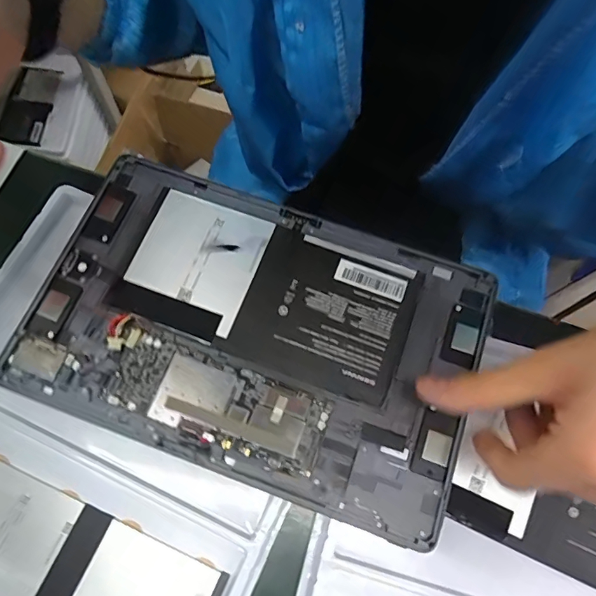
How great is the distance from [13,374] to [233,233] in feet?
0.505

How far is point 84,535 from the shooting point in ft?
0.840

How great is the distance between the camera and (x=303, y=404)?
25.7 centimetres

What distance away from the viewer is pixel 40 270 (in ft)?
1.078

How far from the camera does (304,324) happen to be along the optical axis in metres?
0.277

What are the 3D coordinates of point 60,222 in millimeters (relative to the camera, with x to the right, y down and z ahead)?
(-174, -53, 338)

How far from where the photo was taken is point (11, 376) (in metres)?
0.251

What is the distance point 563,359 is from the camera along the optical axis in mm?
218

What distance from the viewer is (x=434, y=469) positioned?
9.68 inches

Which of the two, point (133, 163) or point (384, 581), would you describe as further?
point (133, 163)

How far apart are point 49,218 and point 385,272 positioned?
0.778 ft

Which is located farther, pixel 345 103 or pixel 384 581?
pixel 345 103

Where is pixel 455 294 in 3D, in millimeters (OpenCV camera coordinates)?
(96, 0, 294)

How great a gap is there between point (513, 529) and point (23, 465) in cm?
30.3

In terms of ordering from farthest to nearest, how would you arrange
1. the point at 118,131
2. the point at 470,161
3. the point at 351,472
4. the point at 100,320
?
the point at 118,131 > the point at 470,161 > the point at 100,320 > the point at 351,472

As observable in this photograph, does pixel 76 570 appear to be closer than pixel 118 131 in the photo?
Yes

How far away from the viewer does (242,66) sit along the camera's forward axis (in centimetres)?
28.9

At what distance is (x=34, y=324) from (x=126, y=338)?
0.056 meters

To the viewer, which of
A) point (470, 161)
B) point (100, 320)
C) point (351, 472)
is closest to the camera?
point (351, 472)

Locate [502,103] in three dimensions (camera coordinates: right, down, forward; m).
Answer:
(0.104, -0.098, 0.259)

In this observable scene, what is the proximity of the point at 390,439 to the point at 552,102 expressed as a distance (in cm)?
18.0

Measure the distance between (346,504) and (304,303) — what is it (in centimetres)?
11.7

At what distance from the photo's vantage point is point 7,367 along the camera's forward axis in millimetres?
253
